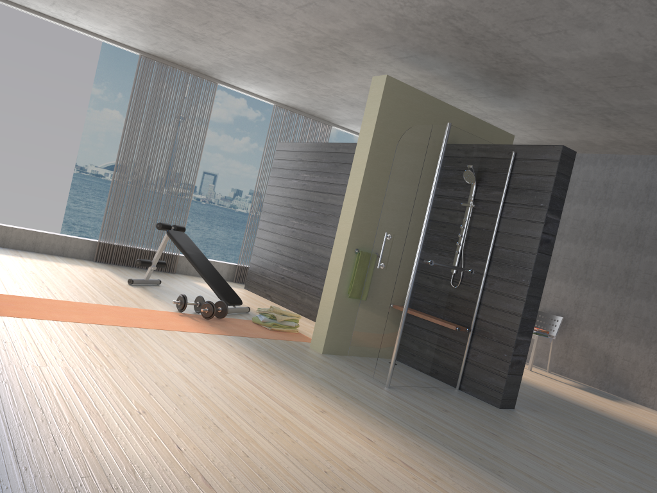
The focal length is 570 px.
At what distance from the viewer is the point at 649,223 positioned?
21.1 ft

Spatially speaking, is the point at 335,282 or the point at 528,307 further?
the point at 335,282

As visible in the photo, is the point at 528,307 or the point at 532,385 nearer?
the point at 528,307

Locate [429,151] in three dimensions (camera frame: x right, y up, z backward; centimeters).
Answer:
(79, 74, -443)

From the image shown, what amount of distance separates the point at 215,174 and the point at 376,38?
32.8 metres

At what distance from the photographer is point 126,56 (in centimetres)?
3576

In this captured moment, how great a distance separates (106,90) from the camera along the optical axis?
35742mm

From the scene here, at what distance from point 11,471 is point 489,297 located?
3.74 meters

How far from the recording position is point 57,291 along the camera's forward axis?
5.06m

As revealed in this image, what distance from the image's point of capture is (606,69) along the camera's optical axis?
439 centimetres

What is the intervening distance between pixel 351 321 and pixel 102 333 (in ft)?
7.00

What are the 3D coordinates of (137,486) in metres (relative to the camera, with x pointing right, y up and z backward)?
(-0.70, -0.87, -2.08)

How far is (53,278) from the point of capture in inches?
222

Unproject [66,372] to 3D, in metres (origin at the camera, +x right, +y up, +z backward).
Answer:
(-1.42, -0.68, -3.08)

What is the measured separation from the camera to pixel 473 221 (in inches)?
182

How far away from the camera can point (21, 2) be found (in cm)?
631

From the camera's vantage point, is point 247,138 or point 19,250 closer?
point 19,250

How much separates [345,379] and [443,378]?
35.9 inches

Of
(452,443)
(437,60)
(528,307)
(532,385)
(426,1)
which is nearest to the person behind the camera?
(452,443)

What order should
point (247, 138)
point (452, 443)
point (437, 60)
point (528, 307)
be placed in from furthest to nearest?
1. point (247, 138)
2. point (437, 60)
3. point (528, 307)
4. point (452, 443)

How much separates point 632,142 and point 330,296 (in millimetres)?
3847

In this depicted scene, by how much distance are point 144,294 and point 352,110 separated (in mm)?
3809

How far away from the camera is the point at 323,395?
12.4ft
